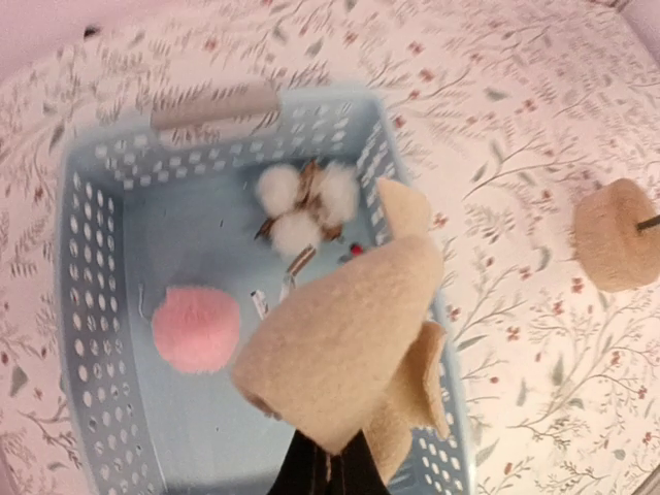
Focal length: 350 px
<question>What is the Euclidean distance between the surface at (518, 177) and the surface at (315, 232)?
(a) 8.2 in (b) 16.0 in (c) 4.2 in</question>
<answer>a</answer>
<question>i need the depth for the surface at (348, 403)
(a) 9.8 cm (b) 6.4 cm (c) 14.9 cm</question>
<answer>b</answer>
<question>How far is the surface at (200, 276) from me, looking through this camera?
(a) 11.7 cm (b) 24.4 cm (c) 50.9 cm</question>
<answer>b</answer>
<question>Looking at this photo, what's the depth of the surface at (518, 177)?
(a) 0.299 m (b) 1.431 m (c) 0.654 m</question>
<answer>a</answer>
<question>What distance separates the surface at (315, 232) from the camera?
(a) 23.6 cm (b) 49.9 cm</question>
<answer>a</answer>
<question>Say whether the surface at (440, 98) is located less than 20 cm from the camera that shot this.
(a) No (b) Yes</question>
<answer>a</answer>
